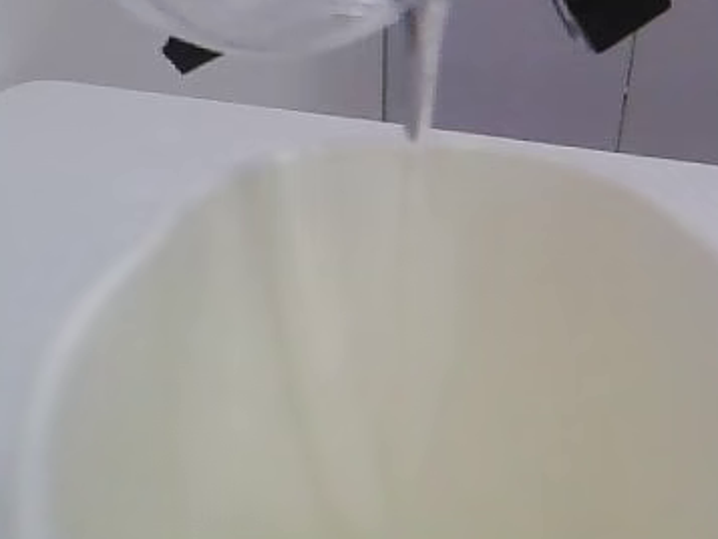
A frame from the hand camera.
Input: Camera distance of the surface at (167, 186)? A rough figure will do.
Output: 2 ft
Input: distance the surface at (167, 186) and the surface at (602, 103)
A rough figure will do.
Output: 3 ft
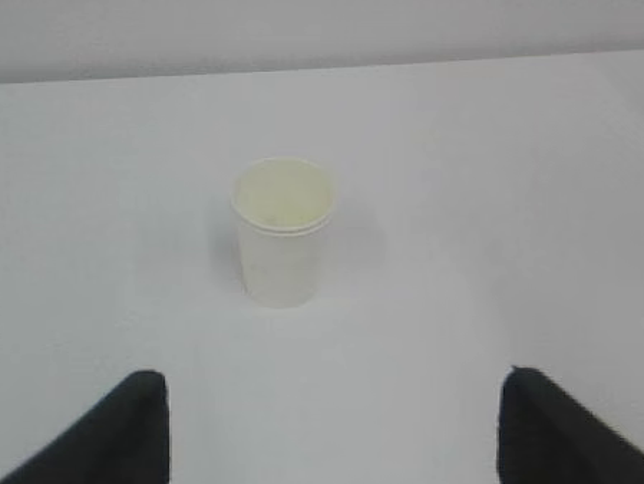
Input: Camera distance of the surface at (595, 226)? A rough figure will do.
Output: 2 ft
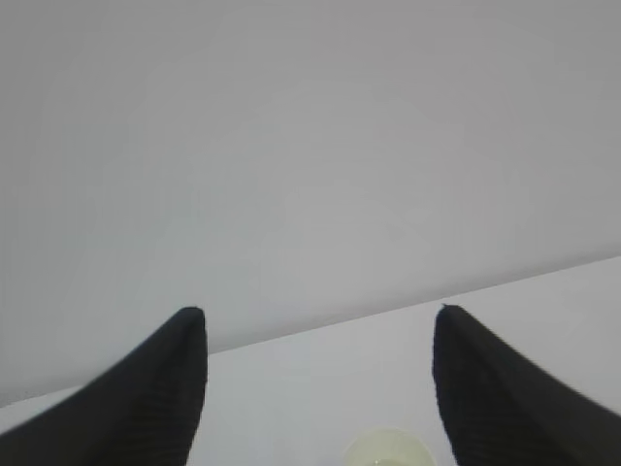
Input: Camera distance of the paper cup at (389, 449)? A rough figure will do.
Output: 1 ft
